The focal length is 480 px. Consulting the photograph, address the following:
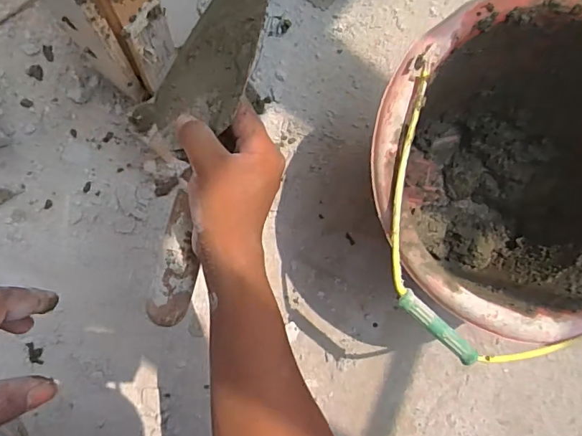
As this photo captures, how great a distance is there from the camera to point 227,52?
344 mm

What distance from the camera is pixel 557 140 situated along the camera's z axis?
0.547 m

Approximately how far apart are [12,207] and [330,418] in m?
0.441

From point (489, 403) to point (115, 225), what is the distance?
19.12 inches

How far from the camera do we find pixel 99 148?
0.553 meters

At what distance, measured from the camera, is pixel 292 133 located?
57.9 centimetres

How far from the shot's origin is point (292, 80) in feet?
1.926

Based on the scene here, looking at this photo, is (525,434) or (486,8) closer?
(486,8)

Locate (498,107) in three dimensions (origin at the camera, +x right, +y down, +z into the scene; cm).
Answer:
(23.8, -12.7, 56.2)

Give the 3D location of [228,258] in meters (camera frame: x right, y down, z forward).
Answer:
(-0.043, 0.027, 0.315)

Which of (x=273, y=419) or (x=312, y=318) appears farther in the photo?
(x=312, y=318)

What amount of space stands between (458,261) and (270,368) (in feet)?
1.082

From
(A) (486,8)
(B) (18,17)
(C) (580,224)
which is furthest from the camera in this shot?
(B) (18,17)

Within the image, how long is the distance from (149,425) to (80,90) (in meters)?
0.394

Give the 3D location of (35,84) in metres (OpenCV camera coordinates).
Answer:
(-0.307, -0.160, 0.554)

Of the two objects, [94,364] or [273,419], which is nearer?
[273,419]

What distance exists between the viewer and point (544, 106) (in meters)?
0.529

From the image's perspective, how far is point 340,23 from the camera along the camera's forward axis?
23.76 inches

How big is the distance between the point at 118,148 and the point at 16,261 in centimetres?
17.2

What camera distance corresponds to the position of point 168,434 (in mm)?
530

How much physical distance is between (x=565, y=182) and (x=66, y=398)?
0.602 meters

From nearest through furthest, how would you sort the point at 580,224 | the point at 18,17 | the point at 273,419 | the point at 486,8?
1. the point at 273,419
2. the point at 486,8
3. the point at 580,224
4. the point at 18,17

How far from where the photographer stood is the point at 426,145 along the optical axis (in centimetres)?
58.8
